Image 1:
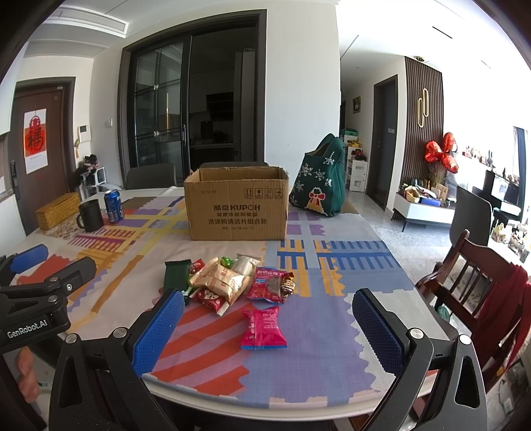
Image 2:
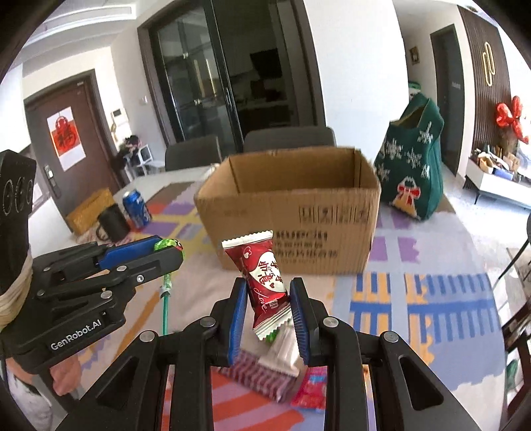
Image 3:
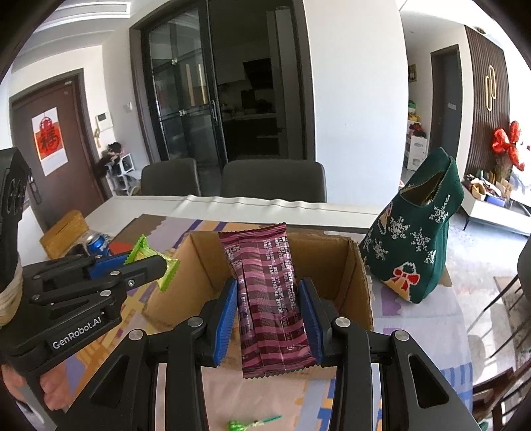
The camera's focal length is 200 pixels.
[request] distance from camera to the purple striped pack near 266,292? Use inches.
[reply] 4.3 in
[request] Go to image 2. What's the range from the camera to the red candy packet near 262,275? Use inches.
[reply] 4.3 in
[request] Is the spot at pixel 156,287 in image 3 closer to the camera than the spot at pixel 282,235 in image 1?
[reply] Yep
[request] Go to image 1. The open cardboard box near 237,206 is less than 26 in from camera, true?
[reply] Yep
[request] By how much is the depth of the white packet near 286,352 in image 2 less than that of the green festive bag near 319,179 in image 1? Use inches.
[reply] 15.3 in
